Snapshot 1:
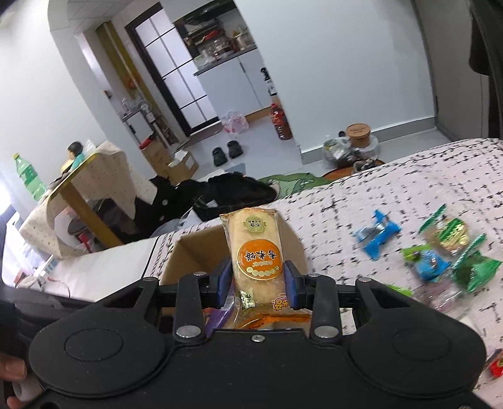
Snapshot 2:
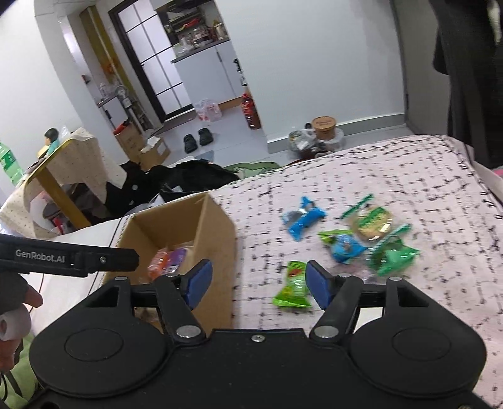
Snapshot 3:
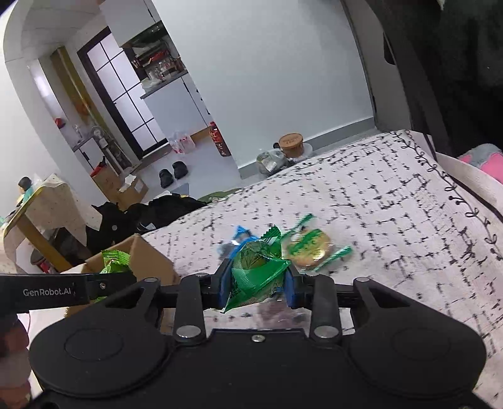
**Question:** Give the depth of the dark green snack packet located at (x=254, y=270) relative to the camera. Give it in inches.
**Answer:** 5.1

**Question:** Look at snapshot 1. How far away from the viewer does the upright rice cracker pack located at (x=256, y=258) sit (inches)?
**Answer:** 5.3

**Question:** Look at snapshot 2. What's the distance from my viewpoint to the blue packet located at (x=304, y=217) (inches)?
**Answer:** 12.5

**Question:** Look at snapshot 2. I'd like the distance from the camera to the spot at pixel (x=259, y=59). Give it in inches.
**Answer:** 43.0

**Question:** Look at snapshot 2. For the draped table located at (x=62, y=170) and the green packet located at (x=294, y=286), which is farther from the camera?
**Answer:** draped table

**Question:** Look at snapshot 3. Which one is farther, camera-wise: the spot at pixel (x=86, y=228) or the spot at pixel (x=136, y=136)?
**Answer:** spot at pixel (x=136, y=136)

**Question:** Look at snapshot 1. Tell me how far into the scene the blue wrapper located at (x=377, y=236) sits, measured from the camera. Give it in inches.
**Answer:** 10.3

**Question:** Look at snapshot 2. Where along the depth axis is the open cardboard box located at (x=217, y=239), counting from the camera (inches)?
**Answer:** 11.4

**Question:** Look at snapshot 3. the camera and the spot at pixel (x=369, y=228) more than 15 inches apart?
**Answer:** no

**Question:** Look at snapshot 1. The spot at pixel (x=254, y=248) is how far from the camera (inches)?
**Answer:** 5.5

